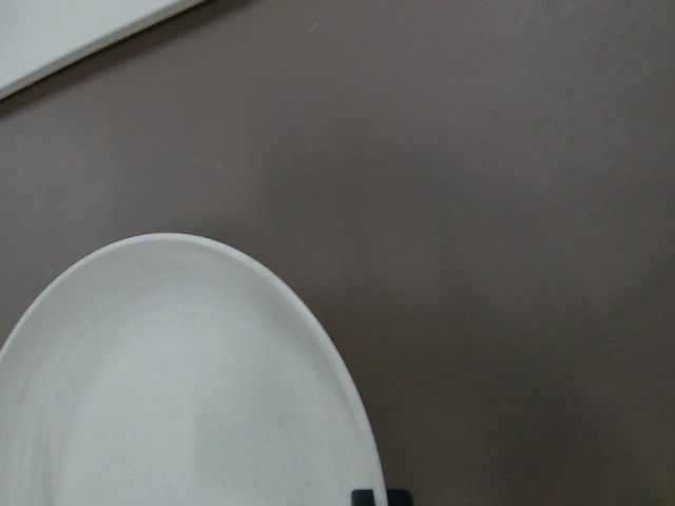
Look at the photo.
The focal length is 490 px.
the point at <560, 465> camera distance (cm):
16.8
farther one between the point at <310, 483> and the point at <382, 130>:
point at <382, 130>
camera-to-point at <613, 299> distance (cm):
17.2
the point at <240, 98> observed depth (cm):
25.6
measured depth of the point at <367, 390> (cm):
19.9
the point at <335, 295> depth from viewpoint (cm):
21.3
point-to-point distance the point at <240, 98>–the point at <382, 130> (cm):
8.3
